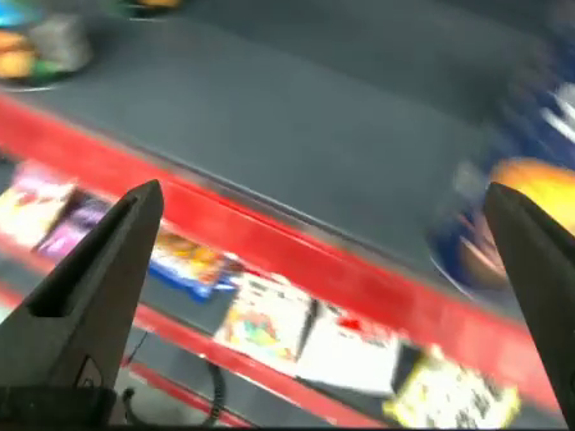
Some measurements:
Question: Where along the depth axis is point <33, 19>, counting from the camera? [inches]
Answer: 10.1 in

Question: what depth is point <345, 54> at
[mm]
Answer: 340 mm

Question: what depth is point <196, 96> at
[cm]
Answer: 29.9 cm

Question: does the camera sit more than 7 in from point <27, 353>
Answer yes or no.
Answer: no

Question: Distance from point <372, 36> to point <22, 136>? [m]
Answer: 0.279 m

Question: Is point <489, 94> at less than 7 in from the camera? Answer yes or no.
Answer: no

